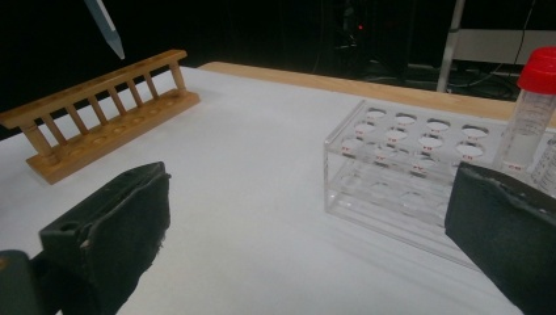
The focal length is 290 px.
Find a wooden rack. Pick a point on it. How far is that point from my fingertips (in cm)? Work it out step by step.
Where the fingertips would meet: pixel (300, 173), depth ≈ 11.2 cm
Wooden rack: pixel (60, 159), depth ≈ 35.5 cm
Ahead = object depth - fingertip depth = 35.5 - 11.2 = 24.3 cm
Right of the fingertips ≈ -28.1 cm
Down from the fingertips ≈ -0.3 cm
Total distance = √(ahead² + right² + down²) = √(24.3² + (-28.1)² + (-0.3)²) = 37.2 cm
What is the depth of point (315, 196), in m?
0.269
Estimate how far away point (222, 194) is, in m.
0.287
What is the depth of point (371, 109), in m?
0.248
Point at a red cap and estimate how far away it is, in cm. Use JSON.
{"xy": [538, 78], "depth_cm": 14.2}
